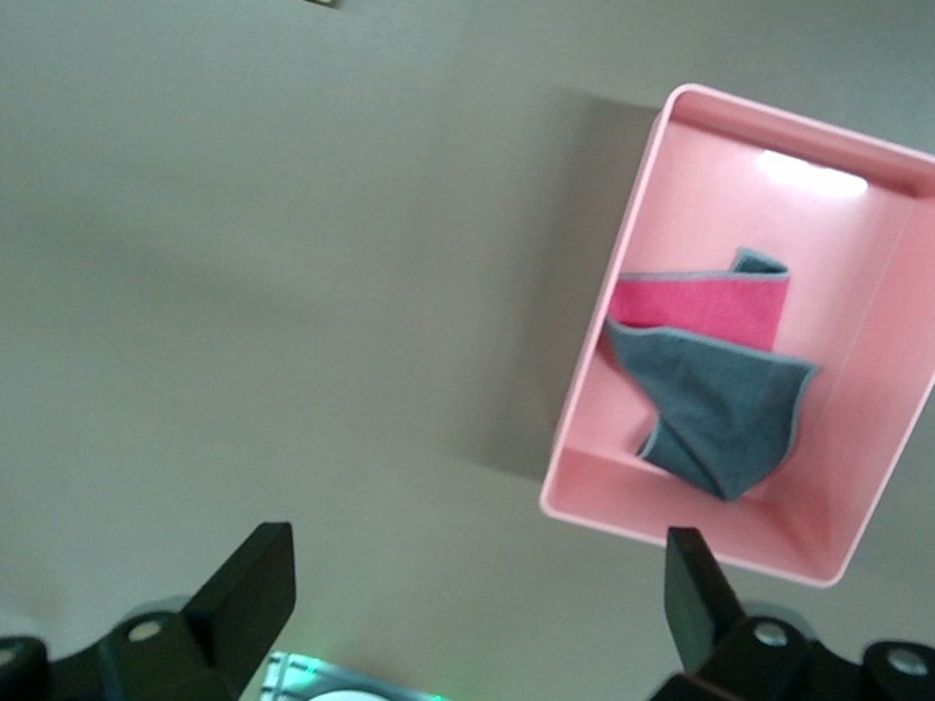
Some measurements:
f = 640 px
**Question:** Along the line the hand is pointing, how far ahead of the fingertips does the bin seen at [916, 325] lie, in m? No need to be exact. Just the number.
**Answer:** 0.31

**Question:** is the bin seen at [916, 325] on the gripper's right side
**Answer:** yes

